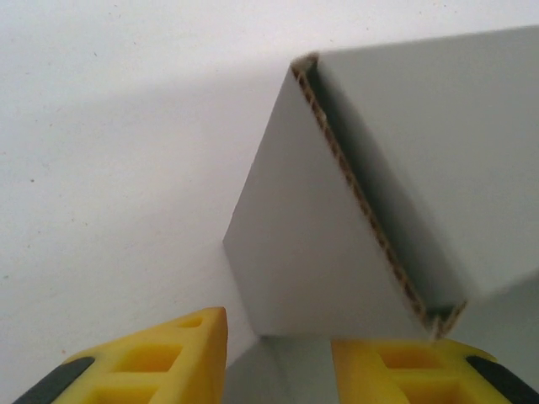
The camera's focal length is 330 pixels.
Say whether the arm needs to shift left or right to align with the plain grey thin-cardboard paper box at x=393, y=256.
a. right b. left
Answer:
a. right
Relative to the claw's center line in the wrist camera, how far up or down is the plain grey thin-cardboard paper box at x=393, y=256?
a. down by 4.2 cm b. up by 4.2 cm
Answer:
b. up by 4.2 cm
